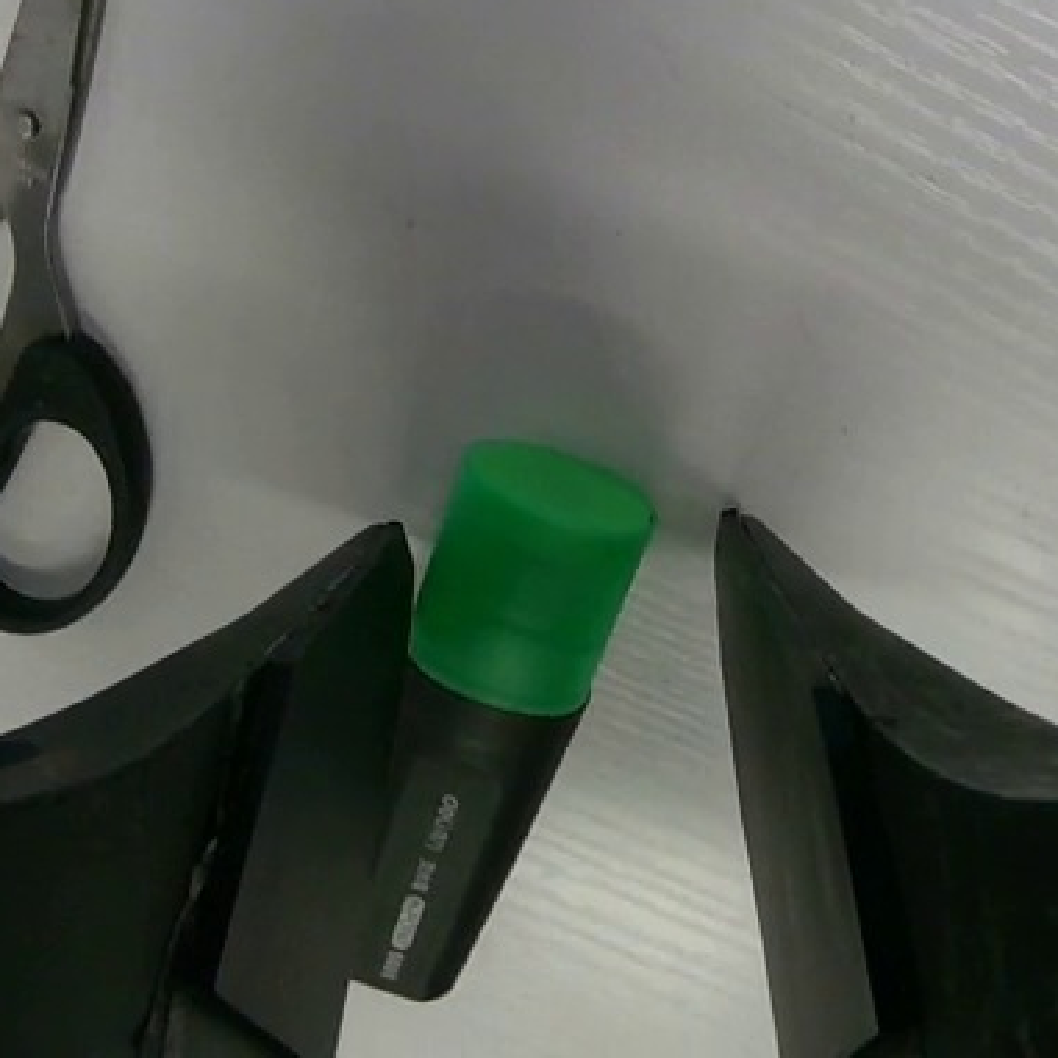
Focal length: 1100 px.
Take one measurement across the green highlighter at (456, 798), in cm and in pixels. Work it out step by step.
Real size ≈ 7.9 cm
Edge pixels: (392, 992), (570, 457)
Size in the image = √((570 − 392)² + (992 − 457)²) = 564 px
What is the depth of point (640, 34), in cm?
12.2
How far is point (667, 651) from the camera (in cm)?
15.7
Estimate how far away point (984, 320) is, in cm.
13.0
